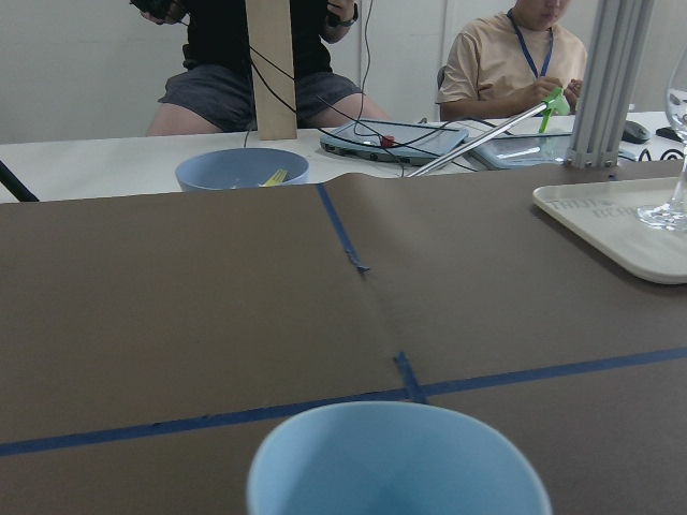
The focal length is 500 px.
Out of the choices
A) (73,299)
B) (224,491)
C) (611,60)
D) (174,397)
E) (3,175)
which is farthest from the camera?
(3,175)

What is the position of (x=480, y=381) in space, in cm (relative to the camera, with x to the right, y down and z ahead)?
(9.2, 8.2, 33.7)

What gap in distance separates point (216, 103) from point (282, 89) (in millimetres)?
272

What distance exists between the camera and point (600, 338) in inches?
14.82

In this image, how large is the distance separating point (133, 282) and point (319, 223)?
0.20 metres

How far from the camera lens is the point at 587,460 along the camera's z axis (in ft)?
0.92

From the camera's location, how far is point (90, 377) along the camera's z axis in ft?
1.12

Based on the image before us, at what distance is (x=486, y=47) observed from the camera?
1.62 m

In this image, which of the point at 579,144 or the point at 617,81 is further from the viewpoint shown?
the point at 579,144

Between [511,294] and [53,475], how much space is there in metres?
0.35

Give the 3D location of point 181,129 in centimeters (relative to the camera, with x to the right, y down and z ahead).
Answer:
(-42.1, -34.1, 129.6)

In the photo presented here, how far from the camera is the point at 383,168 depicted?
3.313 ft

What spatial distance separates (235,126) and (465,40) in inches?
32.17

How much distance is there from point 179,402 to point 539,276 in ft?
1.07

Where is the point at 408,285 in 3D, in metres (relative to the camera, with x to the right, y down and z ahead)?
(0.057, 0.023, 0.444)

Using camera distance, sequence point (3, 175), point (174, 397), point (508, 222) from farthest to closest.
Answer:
point (3, 175) > point (508, 222) > point (174, 397)

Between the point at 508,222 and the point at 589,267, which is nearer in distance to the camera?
the point at 589,267

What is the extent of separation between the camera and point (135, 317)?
1.319 ft

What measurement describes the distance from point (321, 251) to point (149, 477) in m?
0.28

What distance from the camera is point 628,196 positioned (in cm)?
61.9

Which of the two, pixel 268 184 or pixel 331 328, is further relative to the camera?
pixel 268 184

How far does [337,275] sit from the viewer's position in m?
0.46

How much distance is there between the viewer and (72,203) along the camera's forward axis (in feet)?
2.00
